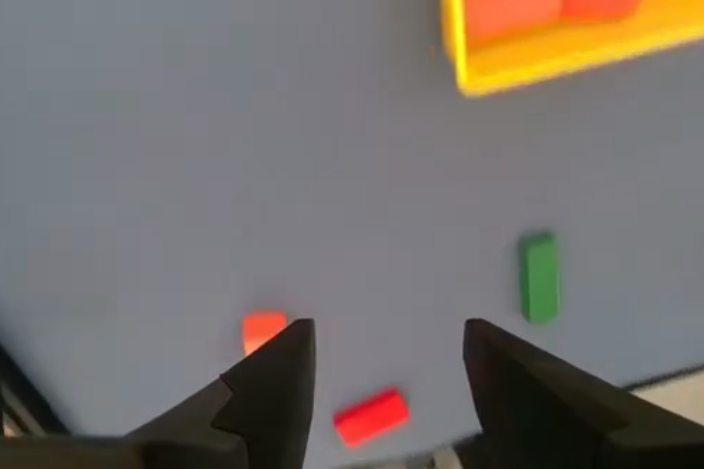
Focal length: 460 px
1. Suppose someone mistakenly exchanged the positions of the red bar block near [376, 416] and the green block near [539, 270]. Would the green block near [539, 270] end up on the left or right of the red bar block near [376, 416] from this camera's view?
left
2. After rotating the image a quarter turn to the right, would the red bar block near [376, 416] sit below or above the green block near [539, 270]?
above
